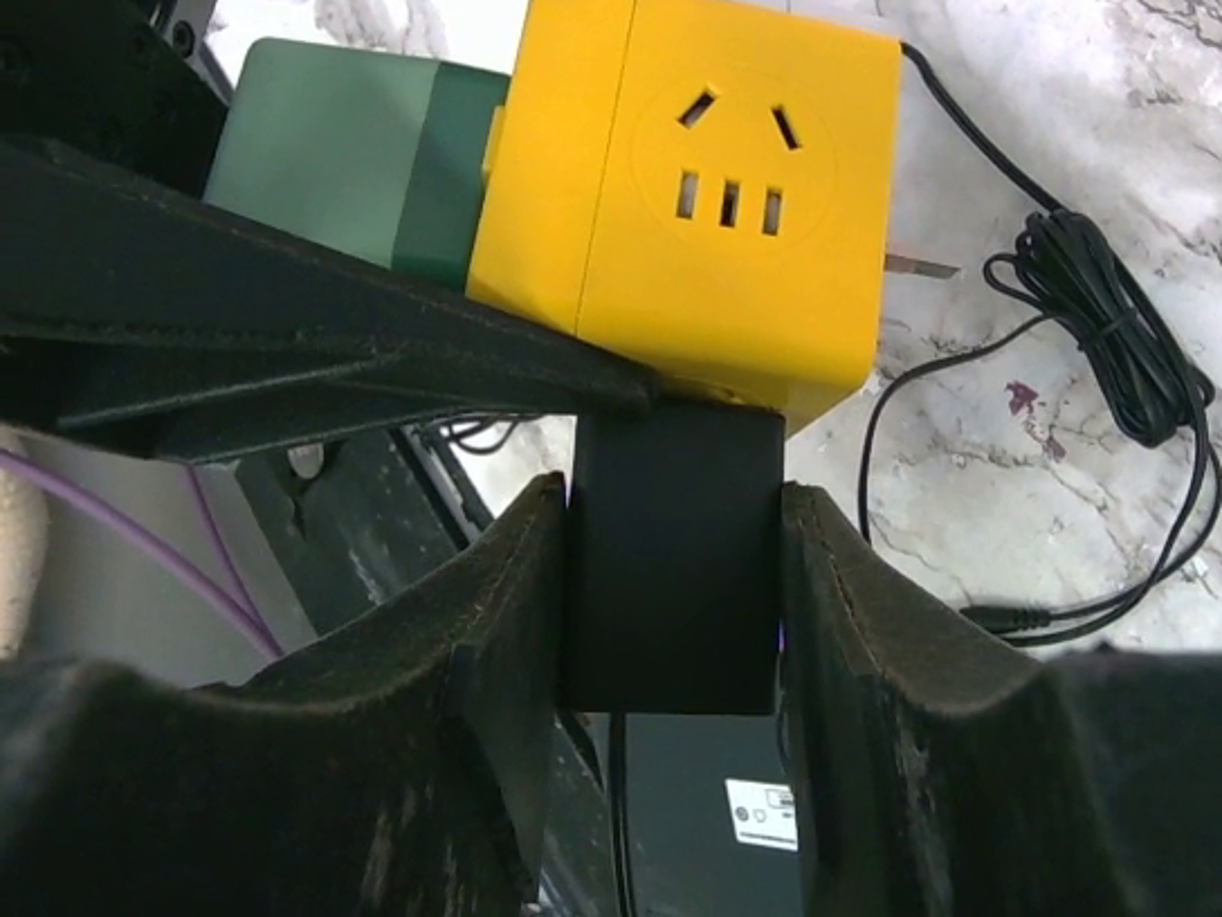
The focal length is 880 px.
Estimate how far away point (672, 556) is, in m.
0.14
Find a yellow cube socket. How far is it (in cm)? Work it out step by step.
Pixel: (690, 153)
Edges: (487, 151), (883, 243)
Span in the image = √((883 - 487)² + (243 - 151)²) = 407 px
Physical span ≈ 5.8 cm
Depth = focal length × physical span / span in the image = 880 × 5.8 / 407 = 12.5 cm
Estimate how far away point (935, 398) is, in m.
0.27
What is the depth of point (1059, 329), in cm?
24.3
